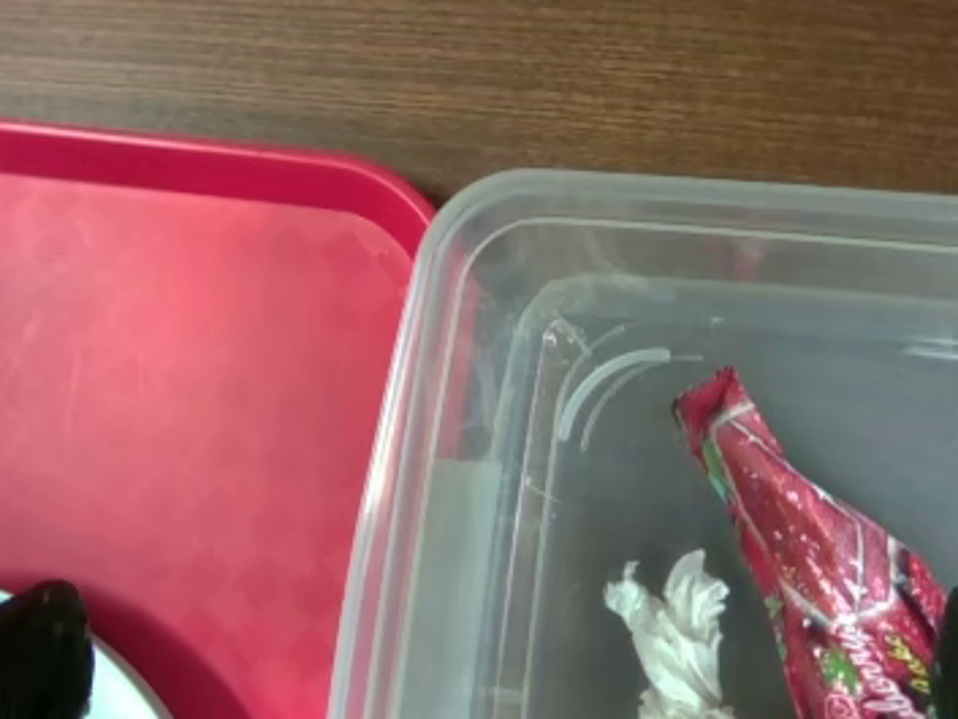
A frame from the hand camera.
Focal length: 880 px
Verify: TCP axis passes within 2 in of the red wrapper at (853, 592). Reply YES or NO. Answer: NO
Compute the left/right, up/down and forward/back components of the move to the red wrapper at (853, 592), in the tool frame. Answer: right: 3.3 in; down: 3.2 in; forward: 3.7 in
